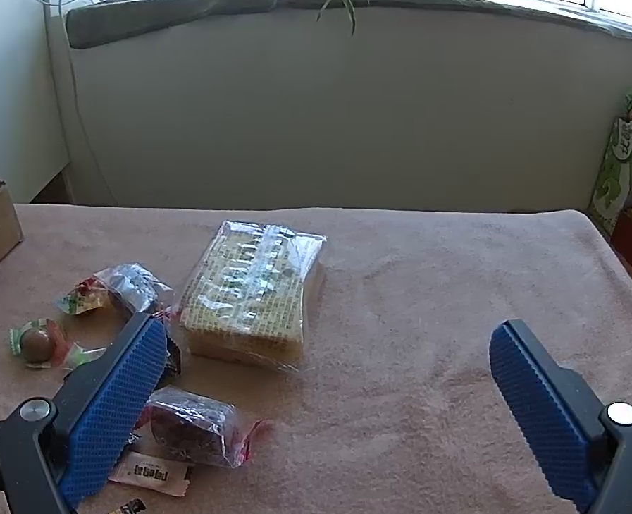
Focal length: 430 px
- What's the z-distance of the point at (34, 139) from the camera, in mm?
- It's about 682 mm away.
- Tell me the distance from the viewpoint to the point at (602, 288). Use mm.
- Depth: 313 mm.
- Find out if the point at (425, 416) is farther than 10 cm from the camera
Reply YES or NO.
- YES.
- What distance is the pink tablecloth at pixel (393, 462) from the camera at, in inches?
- 8.5 in from the camera.
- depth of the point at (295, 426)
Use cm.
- 23.9 cm, roughly.
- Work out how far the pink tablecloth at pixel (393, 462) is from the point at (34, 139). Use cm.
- Close to 81.3 cm.
